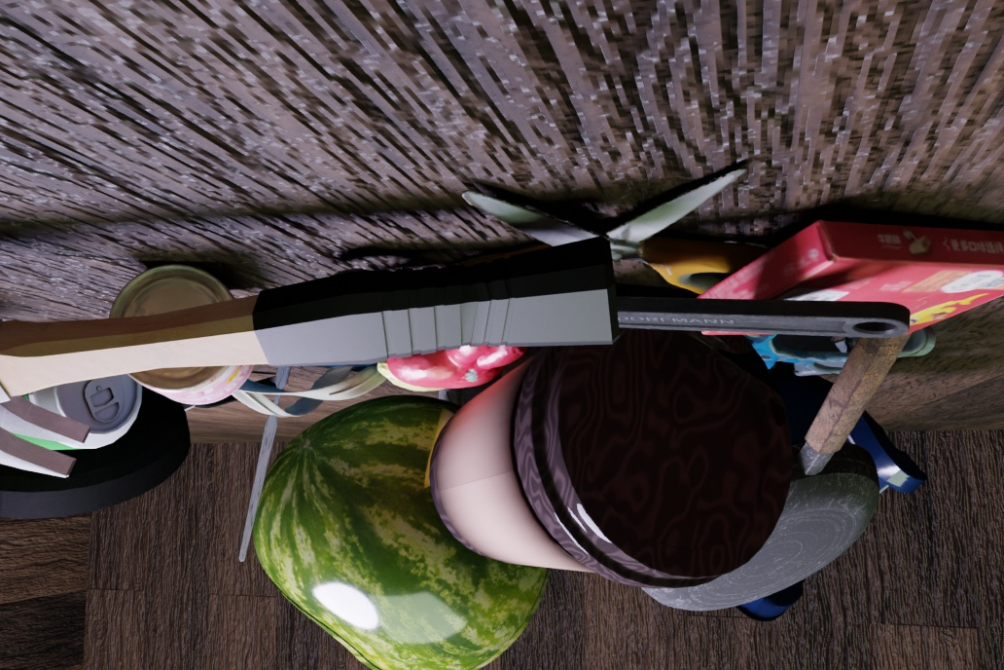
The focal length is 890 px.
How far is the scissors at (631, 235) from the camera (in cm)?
42.2
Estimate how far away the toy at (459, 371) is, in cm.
64.1
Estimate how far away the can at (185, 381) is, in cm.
48.5
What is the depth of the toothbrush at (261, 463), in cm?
75.1
